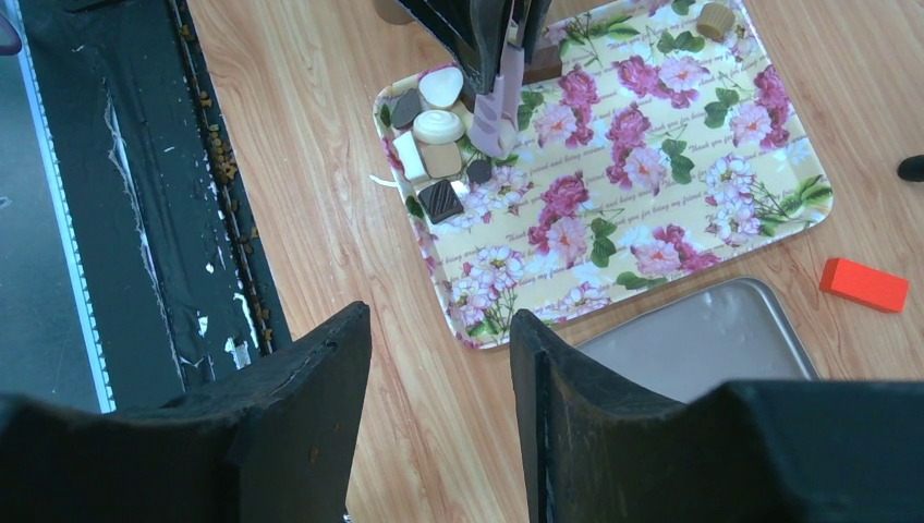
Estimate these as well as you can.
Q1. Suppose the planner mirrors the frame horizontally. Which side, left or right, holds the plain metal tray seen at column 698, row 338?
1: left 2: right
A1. 1

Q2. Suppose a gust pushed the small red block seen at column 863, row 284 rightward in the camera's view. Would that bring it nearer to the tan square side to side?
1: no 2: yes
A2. 1

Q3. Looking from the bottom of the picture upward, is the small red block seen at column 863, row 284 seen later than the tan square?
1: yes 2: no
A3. 2

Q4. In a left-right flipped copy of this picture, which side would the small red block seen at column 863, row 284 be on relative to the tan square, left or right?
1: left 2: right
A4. 1

